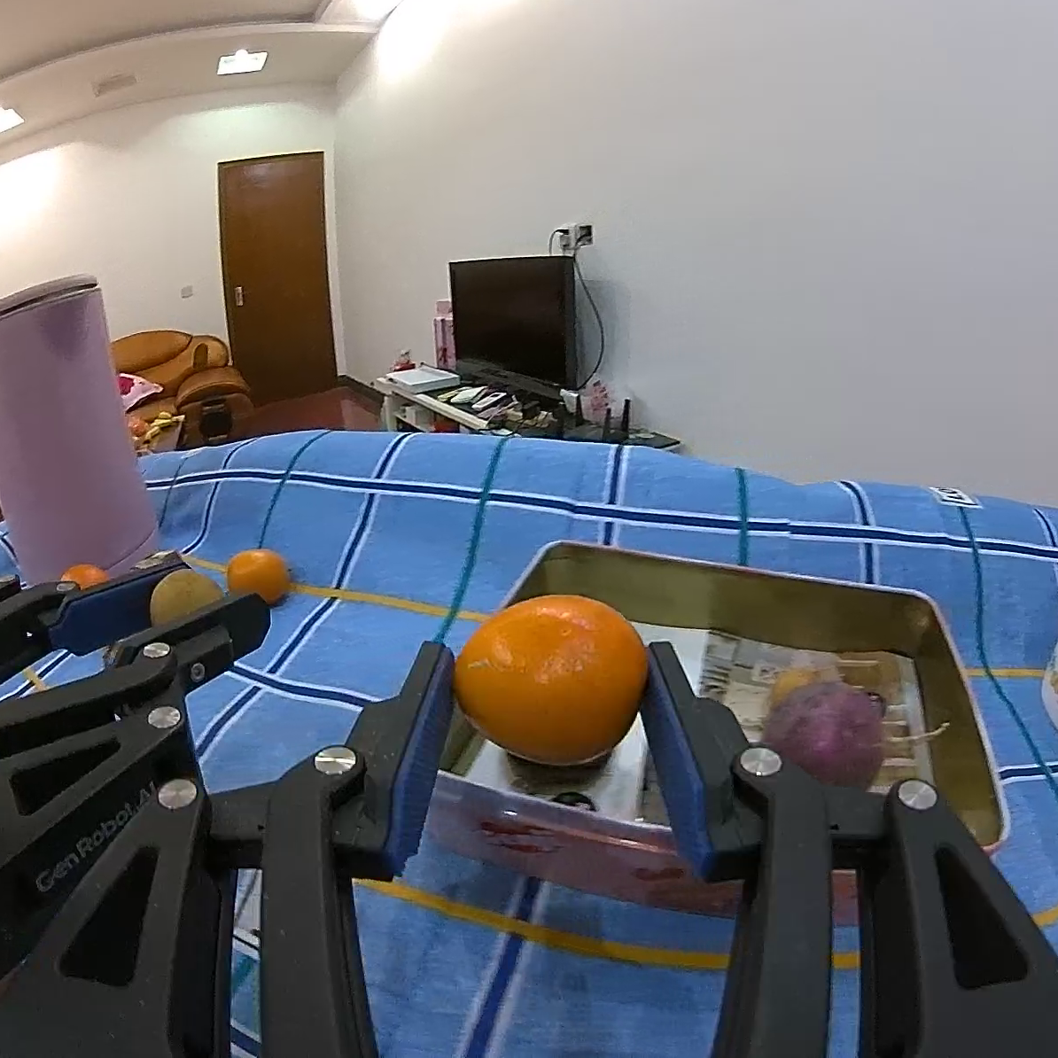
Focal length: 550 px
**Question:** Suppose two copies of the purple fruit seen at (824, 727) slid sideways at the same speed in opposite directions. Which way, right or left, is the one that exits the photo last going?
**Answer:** left

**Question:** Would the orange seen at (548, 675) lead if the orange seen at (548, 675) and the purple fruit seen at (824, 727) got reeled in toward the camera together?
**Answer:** yes

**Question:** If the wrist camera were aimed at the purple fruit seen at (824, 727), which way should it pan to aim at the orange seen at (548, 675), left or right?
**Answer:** left

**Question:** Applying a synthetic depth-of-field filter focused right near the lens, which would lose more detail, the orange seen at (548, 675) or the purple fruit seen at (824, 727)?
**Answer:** the purple fruit

